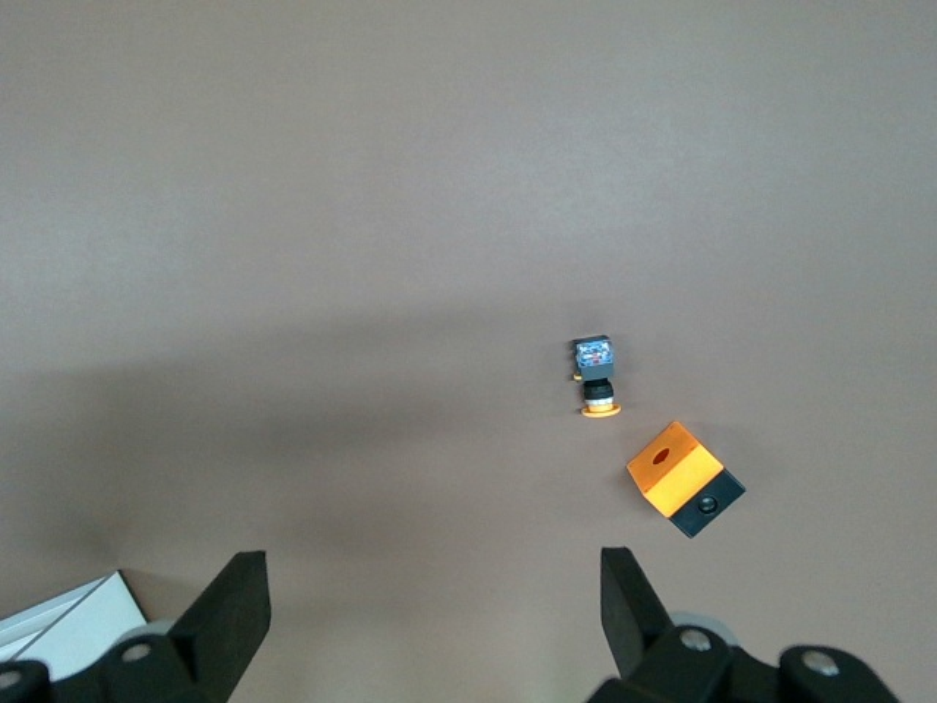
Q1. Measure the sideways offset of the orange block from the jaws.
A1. Right by 7.9in.

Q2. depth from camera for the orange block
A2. 20.3in.

